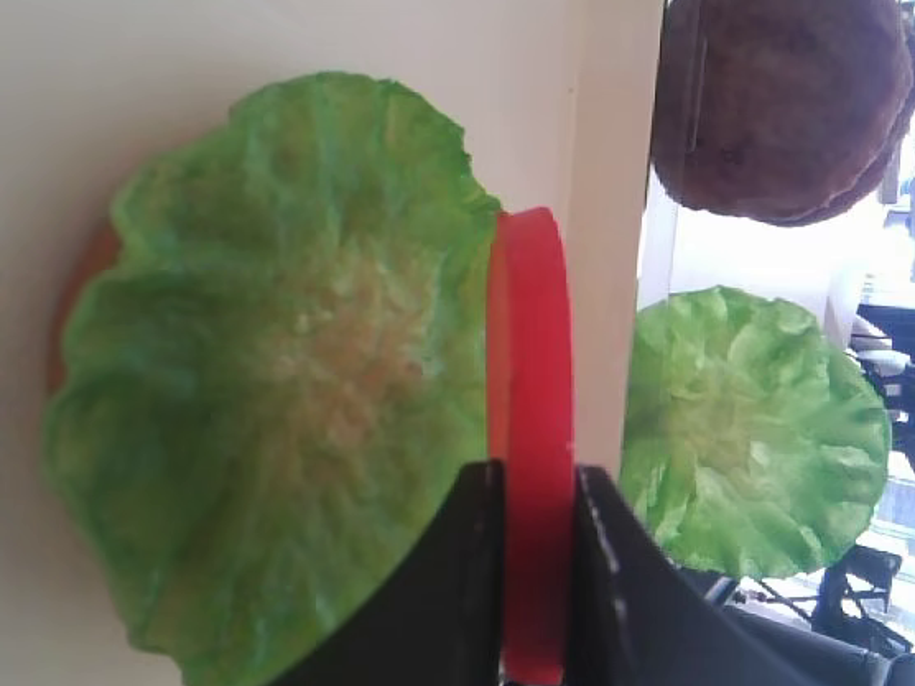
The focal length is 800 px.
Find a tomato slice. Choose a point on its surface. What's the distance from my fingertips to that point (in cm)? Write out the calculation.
Where the fingertips would meet: at (535, 498), depth ≈ 12.1 cm
Tomato slice: at (529, 303), depth ≈ 10.6 cm
Ahead = object depth − fingertip depth = 10.6 − 12.1 = -1.5 cm
Right of the fingertips ≈ -0.1 cm
Down from the fingertips ≈ -2.9 cm
Total distance = √(ahead² + right² + down²) = √((-1.5)² + (-0.1)² + (-2.9)²) = 3.3 cm
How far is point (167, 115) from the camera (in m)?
0.146
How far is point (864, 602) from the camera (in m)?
3.684
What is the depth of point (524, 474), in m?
0.100
